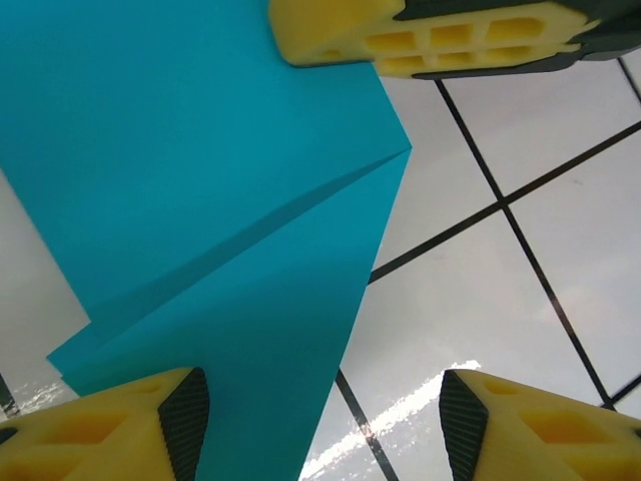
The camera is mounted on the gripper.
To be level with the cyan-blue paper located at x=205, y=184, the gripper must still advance 0.029 m.
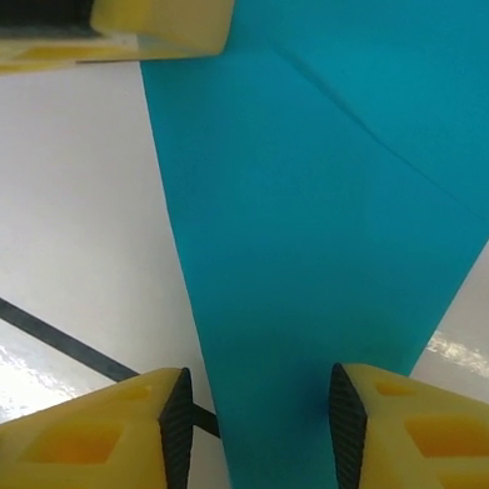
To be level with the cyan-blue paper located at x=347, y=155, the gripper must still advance 0.032 m.
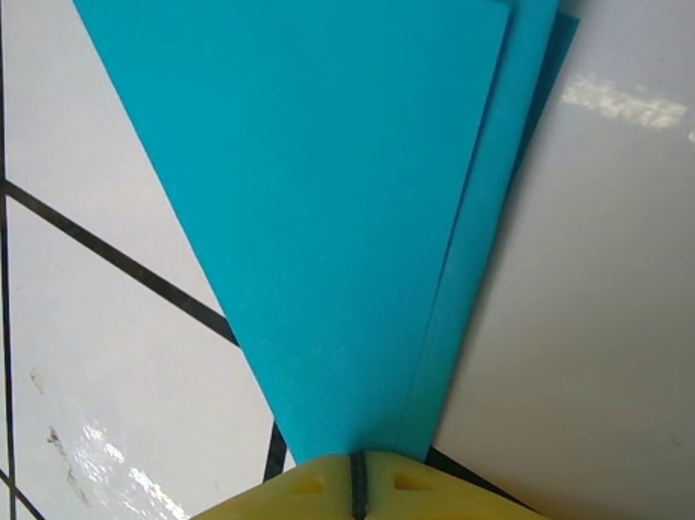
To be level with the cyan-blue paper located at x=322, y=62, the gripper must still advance 0.013 m.
